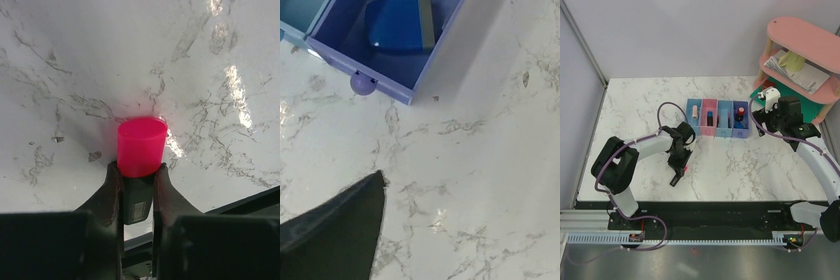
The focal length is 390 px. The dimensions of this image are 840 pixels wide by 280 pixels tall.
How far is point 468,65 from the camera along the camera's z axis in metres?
0.33

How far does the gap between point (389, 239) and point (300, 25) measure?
0.614 feet

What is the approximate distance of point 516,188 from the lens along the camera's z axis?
33.2cm

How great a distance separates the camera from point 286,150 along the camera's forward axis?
0.33 m

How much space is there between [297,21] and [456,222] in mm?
208

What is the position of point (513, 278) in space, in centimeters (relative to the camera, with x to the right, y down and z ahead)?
(8.1, 11.9, 33.1)

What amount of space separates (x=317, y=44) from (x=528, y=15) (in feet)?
0.61

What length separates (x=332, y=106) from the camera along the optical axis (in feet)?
1.09

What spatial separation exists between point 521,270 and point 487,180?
0.275ft

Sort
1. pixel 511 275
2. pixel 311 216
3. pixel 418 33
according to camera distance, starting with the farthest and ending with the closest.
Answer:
1. pixel 511 275
2. pixel 418 33
3. pixel 311 216

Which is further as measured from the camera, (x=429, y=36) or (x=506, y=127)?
(x=506, y=127)

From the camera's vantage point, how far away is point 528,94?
1.094 feet

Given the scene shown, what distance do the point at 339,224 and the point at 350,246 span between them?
11 millimetres

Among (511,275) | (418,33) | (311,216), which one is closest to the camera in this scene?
(311,216)

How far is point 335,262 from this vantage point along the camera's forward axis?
0.10 meters

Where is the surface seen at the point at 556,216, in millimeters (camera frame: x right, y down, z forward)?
(120, 68, 332)

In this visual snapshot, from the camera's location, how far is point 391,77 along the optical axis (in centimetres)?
33.0

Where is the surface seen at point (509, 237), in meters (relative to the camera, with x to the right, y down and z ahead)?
(0.077, 0.084, 0.331)

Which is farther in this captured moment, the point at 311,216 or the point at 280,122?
the point at 280,122

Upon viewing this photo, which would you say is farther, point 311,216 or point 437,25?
point 437,25

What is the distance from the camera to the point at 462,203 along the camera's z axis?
0.33 metres

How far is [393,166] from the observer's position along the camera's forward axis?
0.33m

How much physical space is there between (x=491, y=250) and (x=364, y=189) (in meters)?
0.23
